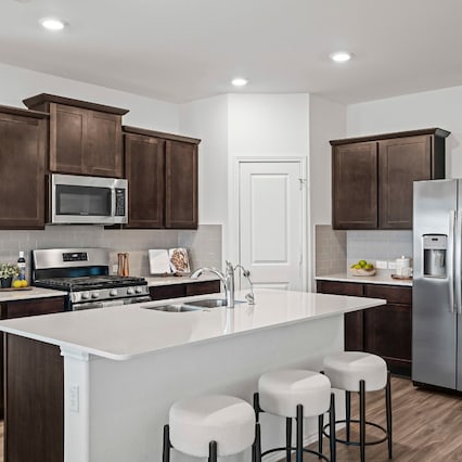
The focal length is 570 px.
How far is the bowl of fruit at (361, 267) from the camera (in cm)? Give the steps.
Edge pixels: (349, 268), (376, 268)
True size ≈ 27.5 cm
Apparent size = 376 - 349 = 27 px
Distance from the camera = focal length * true size / apparent size = 570 * 27.5 / 27 = 580.6 cm
